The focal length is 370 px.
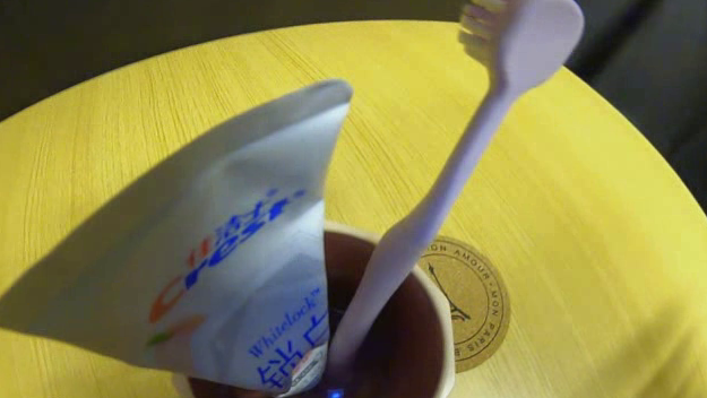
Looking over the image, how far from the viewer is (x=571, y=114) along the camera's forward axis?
389mm

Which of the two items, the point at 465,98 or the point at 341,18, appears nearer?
the point at 465,98

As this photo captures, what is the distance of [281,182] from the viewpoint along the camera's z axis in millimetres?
54

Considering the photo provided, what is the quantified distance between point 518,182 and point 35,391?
0.408 metres

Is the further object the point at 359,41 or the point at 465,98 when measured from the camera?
the point at 359,41

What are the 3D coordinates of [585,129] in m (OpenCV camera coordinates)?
(0.282, -0.117, 0.376)

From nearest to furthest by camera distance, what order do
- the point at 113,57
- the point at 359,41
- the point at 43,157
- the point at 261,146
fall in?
1. the point at 261,146
2. the point at 43,157
3. the point at 113,57
4. the point at 359,41

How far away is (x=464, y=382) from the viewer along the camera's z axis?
0.599ft

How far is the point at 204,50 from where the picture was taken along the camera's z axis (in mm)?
352

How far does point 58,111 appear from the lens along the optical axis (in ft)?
0.931

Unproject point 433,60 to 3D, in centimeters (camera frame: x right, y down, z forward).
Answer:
(9.4, -18.8, 39.1)

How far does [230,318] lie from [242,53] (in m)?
0.371

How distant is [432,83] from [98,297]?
375mm

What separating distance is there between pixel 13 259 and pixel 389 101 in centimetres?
35.3

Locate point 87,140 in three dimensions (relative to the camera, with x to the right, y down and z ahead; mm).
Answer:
(-231, -78, 261)

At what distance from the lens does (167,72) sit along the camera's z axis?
324 millimetres

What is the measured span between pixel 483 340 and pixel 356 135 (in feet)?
0.645

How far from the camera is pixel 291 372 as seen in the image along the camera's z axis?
0.264ft

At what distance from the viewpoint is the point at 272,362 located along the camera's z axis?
7.2 cm

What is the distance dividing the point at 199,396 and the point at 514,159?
314 mm

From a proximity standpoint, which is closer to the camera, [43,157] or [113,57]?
[43,157]

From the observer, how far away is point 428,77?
0.364m

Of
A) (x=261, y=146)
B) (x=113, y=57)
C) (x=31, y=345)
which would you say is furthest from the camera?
(x=113, y=57)
